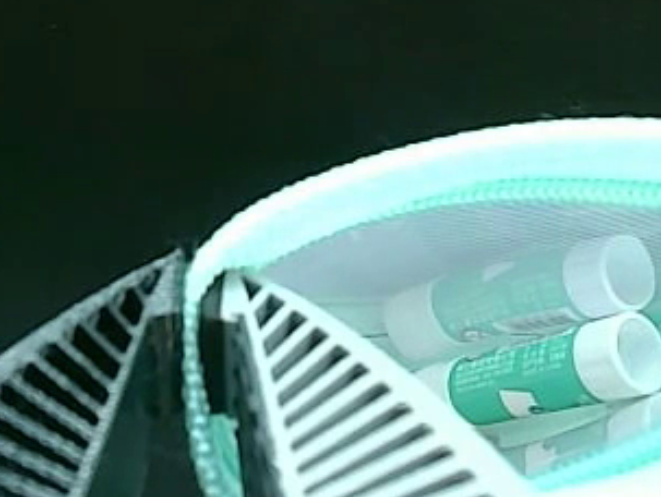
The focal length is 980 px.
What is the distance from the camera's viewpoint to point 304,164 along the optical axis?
1.132 ft

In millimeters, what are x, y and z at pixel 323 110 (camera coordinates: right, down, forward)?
(-2, -49, 349)

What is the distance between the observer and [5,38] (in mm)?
349

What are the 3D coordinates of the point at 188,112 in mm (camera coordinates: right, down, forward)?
(-51, -48, 347)

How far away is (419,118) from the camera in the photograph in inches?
13.82

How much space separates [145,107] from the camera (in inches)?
13.64

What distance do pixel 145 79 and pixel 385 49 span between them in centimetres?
8.8

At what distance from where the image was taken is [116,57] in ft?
1.148

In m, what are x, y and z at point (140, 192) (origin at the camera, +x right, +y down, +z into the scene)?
(-0.066, -0.019, 0.339)

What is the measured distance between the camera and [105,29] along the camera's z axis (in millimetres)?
352

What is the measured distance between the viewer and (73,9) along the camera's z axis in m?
0.353

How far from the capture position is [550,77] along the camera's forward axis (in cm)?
35.7

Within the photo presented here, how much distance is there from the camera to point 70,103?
345 millimetres
